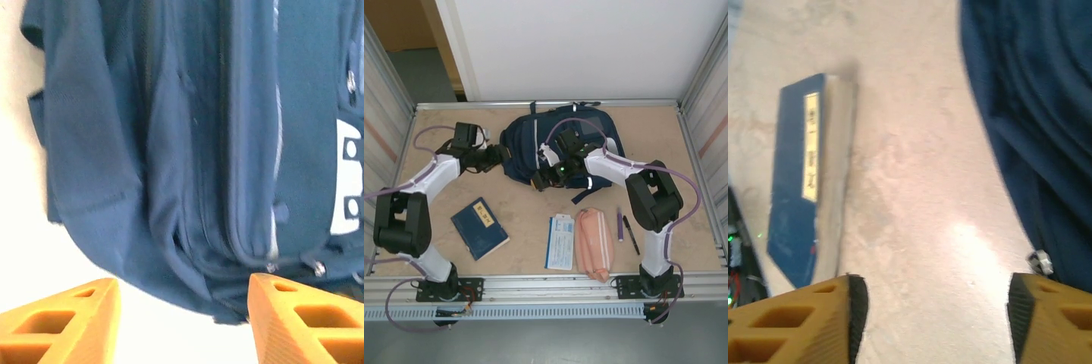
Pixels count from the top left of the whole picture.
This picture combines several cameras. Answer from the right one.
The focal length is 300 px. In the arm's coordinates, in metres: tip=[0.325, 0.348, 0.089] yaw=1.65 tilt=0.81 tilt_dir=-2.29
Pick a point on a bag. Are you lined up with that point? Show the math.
Bag: pixel (1089, 151)
Where the gripper would land if it went straight down: (1027, 254)
Error right in the picture ≈ 0.041 m
Error up in the picture ≈ 0.043 m
Picture right, in the arm's axes = (cos(yaw), sin(yaw)) = (cos(1.65), sin(1.65)) = (-0.079, 0.997)
Picture up, in the arm's axes = (-sin(yaw), cos(yaw)) = (-0.997, -0.079)
Move = error right × picture right + error up × picture up = 0.041 × (-0.079, 0.997) + 0.043 × (-0.997, -0.079) = (-0.046, 0.037) m
Goal = tip + move = (0.325, 0.348) + (-0.046, 0.037) = (0.279, 0.385) m
Distance to move = √((-0.046)² + 0.037²) = 0.059 m
Lined up (within 0.02 m)? 0.059 ≥ 0.02, so no
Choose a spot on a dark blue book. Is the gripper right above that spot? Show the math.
Dark blue book: pixel (809, 174)
Where the gripper would land if it went straight down: (1027, 254)
Error right in the picture ≈ -0.188 m
Error up in the picture ≈ 0.052 m
Picture right, in the arm's axes = (cos(yaw), sin(yaw)) = (cos(1.65), sin(1.65)) = (-0.079, 0.997)
Picture up, in the arm's axes = (-sin(yaw), cos(yaw)) = (-0.997, -0.079)
Move = error right × picture right + error up × picture up = -0.188 × (-0.079, 0.997) + 0.052 × (-0.997, -0.079) = (-0.037, -0.192) m
Goal = tip + move = (0.325, 0.348) + (-0.037, -0.192) = (0.288, 0.156) m
Distance to move = √((-0.037)² + (-0.192)²) = 0.196 m
Lined up (within 0.02 m)? 0.196 ≥ 0.02, so no
